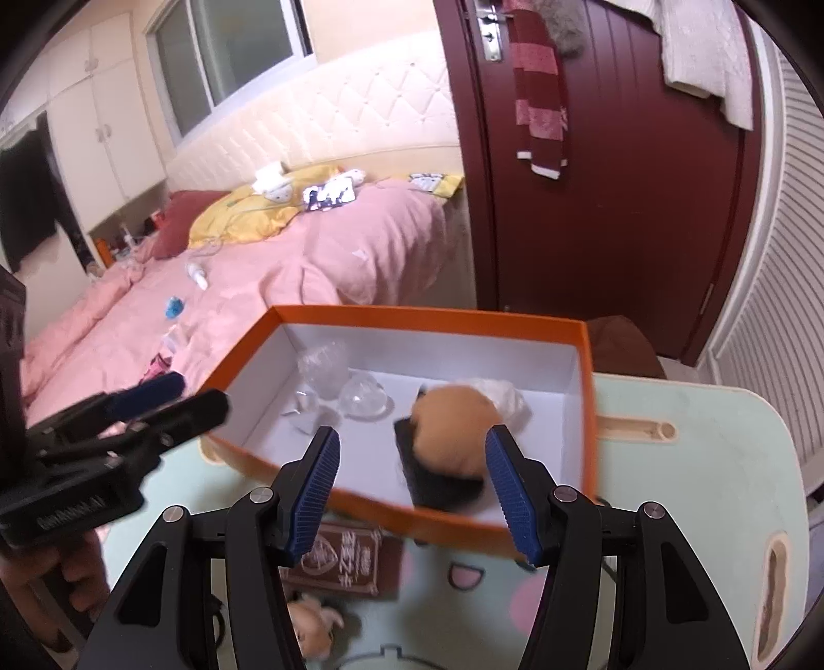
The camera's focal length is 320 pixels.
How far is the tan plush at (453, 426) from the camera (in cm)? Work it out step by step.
Actual size ≈ 4.5 cm
Endpoints: (439, 473), (466, 386)
Size in the image = √((466 - 439)² + (473 - 386)²) = 91 px
Distance from the camera = focal length · actual size / size in the image = 320 · 4.5 / 91 = 15.8 cm
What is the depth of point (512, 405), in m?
0.181
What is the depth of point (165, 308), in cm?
58.0
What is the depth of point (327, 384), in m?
0.238
